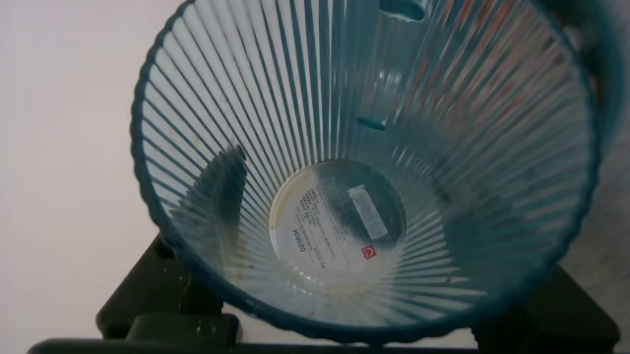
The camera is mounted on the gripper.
which farther the spot at (596,241) or the spot at (56,95) = spot at (56,95)
the spot at (72,38) farther than the spot at (612,295) by (mm) = 100
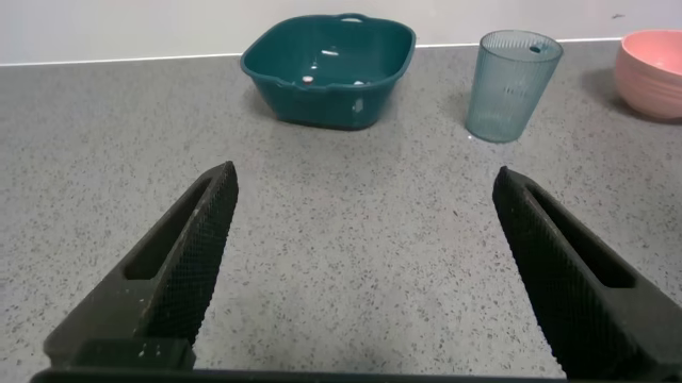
which farther the spot at (619,114) or the spot at (142,265) = spot at (619,114)
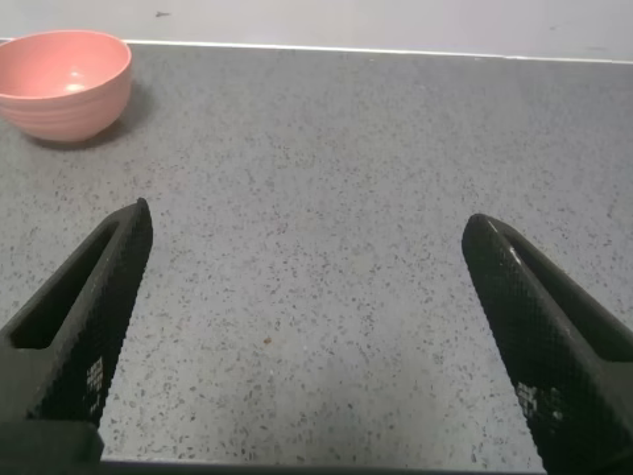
which farther the spot at (201,417) or the spot at (371,319) = spot at (371,319)
